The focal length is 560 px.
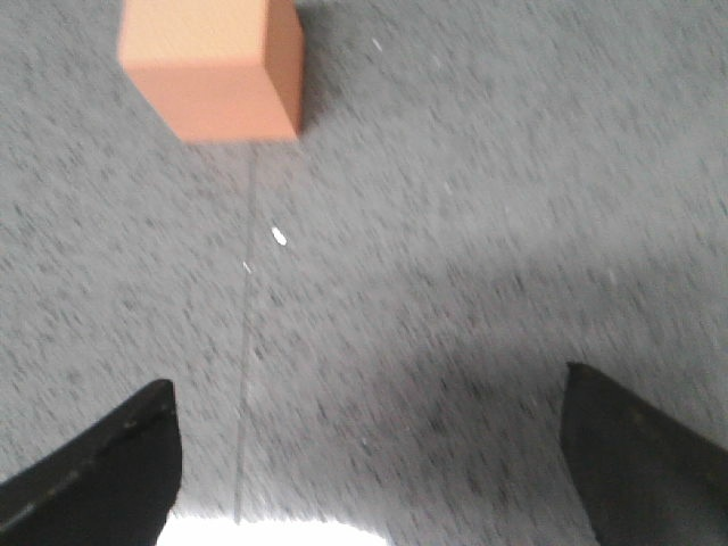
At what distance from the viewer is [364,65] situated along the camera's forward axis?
293 mm

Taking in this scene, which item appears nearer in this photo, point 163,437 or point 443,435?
point 163,437

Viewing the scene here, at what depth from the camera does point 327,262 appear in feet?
0.863

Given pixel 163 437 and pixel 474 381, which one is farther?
pixel 474 381

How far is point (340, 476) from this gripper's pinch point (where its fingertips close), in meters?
0.133

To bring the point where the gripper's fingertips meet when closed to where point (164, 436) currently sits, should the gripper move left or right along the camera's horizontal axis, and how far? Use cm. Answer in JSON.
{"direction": "left", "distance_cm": 3.9}

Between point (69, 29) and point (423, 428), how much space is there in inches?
11.32

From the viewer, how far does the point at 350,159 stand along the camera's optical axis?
0.278 meters

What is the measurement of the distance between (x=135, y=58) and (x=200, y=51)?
0.027 metres

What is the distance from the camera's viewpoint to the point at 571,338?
0.243 meters

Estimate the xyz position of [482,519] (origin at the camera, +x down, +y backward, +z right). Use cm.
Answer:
(10.4, -22.7, 4.9)

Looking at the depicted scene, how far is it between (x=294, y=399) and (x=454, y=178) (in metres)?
0.127

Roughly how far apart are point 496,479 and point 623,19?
0.761 feet

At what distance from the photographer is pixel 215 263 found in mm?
268

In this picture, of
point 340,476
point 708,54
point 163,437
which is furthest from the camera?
point 708,54

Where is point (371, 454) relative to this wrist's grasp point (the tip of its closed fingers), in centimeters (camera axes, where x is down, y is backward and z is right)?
(5.0, -12.0, 0.2)

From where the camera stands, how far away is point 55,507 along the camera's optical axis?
0.237 feet

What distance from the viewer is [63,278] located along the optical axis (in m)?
0.273

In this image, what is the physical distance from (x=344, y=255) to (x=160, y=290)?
0.088m

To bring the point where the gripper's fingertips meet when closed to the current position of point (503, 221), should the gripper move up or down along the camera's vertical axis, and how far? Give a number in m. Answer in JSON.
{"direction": "up", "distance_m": 0.050}

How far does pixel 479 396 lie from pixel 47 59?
290mm

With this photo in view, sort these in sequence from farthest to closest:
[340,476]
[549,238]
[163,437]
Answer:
[549,238], [340,476], [163,437]

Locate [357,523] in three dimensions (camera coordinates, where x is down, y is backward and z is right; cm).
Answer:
(10.8, -23.0, -0.1)

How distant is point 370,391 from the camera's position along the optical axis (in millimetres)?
244

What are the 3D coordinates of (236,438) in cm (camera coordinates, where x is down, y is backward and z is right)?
(7.7, -24.4, -5.4)

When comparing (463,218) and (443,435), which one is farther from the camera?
(463,218)

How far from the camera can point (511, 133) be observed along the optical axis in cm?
27.4
